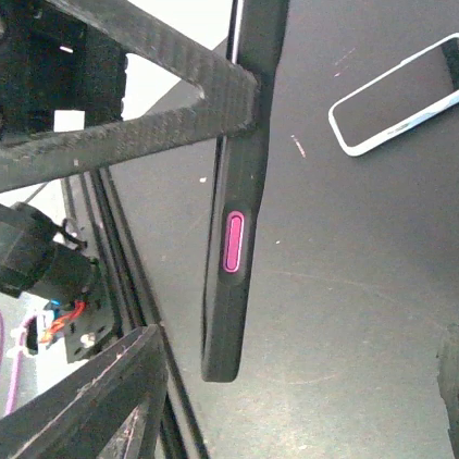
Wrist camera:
In the camera on the hand, the phone at x=450, y=70 is how much up or down from the gripper center line in centimetres? Return JSON. Use signs: + is down.
=> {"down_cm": -0.7}
How far does the phone at x=450, y=70 sit to either side of the jaws in centimetres? Return JSON. Use signs: + is right.
=> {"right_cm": 14.1}
what is distance of the phone at x=450, y=70 to the camera
Answer in centimetres. Return JSON.
=> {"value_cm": 39.5}
